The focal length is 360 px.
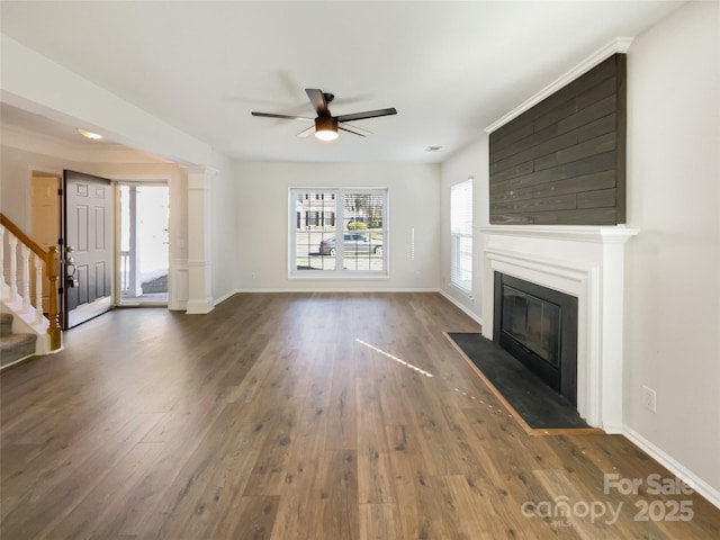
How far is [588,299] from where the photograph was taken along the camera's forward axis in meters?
2.47

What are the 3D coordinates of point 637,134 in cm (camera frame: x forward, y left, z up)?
(224, -171, 84)

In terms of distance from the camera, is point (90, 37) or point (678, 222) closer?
point (678, 222)

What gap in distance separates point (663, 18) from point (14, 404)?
5.04 metres

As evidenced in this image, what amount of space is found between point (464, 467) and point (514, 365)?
1801 mm

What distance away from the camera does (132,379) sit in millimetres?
3248

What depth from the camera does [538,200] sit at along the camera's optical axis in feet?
10.7

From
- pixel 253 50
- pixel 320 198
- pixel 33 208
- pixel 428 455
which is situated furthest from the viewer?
pixel 320 198

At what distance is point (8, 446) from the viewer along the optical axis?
2229 mm

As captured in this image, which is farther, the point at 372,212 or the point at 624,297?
the point at 372,212

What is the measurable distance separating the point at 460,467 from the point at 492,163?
3469 millimetres

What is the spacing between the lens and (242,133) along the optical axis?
4.91 metres

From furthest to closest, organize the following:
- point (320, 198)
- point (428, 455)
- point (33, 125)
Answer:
point (320, 198) > point (33, 125) > point (428, 455)

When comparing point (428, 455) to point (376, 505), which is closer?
point (376, 505)

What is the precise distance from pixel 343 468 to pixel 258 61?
9.38ft

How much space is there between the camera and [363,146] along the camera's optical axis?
18.8 ft

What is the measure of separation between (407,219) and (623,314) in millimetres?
5348

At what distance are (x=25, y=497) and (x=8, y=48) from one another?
278 cm

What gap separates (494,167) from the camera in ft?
14.0

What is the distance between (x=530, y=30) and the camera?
228 cm

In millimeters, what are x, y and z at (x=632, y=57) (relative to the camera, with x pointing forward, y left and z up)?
(2307, -1730, 1345)

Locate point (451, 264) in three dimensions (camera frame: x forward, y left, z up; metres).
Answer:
(6.83, -1.72, 0.10)

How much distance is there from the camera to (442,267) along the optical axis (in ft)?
24.2
